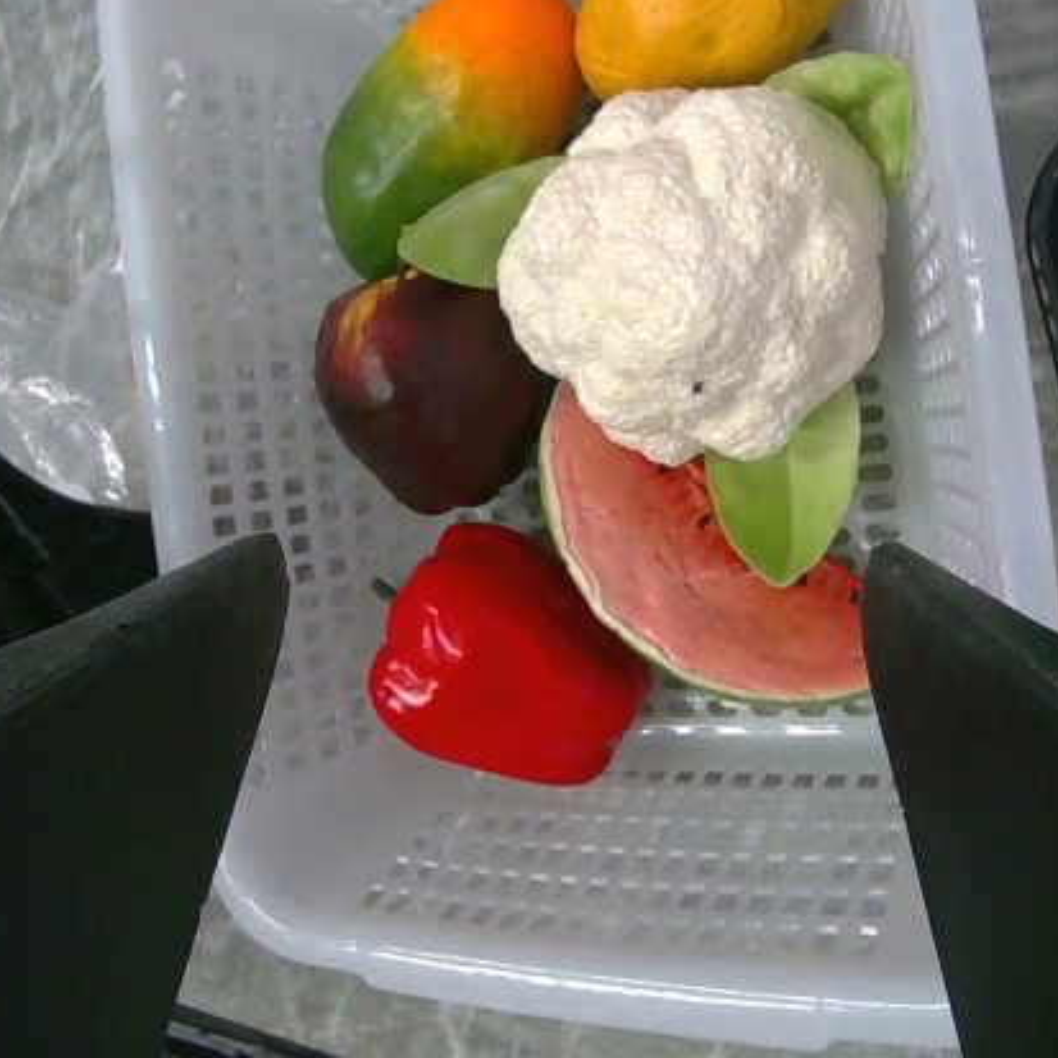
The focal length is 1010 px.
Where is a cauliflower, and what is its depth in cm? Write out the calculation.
Location: (687, 275)
Opposite edges: (579, 396), (839, 127)
Apparent size = √((839 - 579)² + (396 - 127)²) = 374 px
Physical size ≈ 10.3 cm
Depth = focal length · physical size / apparent size = 1010 · 10.3 / 374 = 27.8 cm
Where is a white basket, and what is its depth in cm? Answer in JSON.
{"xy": [716, 892], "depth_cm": 28.4}
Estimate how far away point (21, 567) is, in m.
0.347
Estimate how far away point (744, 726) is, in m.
0.349
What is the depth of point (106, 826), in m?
0.099
